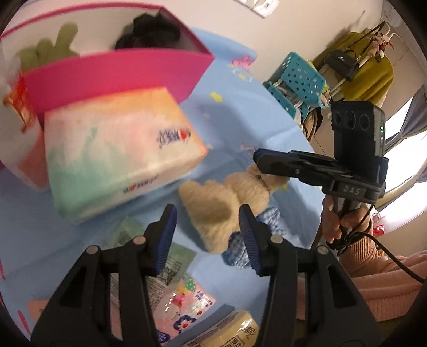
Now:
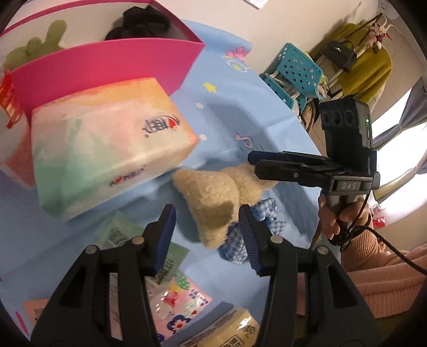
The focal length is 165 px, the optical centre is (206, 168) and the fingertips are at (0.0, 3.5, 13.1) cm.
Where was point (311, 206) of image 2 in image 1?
[311, 215]
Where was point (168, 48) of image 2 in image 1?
[179, 60]
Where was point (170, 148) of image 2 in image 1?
[182, 159]
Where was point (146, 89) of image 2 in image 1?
[158, 99]
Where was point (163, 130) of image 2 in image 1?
[176, 141]
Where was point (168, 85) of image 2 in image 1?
[178, 94]
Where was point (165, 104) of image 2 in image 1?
[176, 115]
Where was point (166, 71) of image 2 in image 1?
[176, 82]
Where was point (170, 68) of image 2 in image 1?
[181, 79]
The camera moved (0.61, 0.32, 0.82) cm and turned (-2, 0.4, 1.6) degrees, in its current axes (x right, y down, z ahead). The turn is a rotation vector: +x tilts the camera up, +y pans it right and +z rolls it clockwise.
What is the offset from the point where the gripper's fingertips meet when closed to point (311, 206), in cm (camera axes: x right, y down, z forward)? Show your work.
Match in image 1: (311, 215)
Lens distortion: too large to triangulate
Depth ≈ 25.6 cm
Right of the camera ≈ 19.5 cm
Down from the camera ≈ 7.2 cm
From the fingertips = (right, down, depth) − fingertips = (19.5, 7.2, 25.6) − (0.0, 3.5, 13.1) = (19.5, 3.7, 12.5) cm
Between the fingers? no
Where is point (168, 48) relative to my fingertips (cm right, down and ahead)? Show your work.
Match in image 1: (179, 60)
Lens distortion: too large to triangulate
Depth ≈ 11.7 cm
Right of the camera ≈ -3.5 cm
Down from the camera ≈ -10.8 cm
From the fingertips = (right, down, depth) − fingertips = (-3.5, -10.8, 11.7) − (0.0, 3.5, 13.1) = (-3.5, -14.3, -1.4) cm
Between the fingers? no
